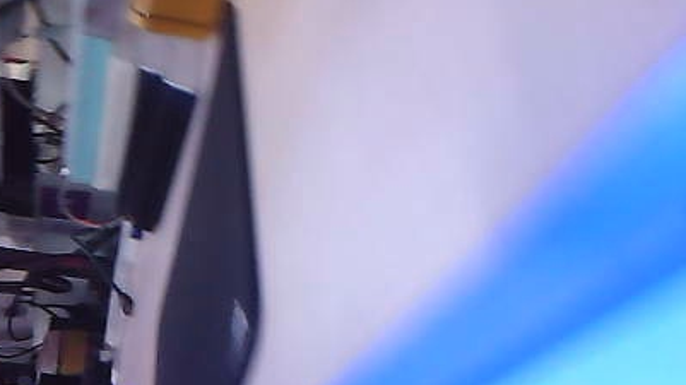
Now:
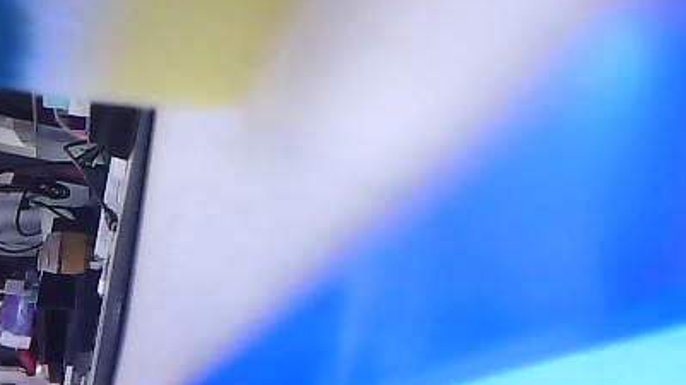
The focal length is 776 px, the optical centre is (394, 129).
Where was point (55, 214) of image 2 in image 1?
[50, 315]
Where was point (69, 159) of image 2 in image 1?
[74, 250]
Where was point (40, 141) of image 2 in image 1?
[40, 235]
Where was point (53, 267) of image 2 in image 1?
[53, 368]
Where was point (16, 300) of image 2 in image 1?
out of view
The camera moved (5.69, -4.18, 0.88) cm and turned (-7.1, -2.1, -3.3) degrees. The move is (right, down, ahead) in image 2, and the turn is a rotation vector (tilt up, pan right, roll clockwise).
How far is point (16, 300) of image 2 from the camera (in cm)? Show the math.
Match in image 1: out of view, so can't triangulate
Depth by eye ≈ 168.3 cm
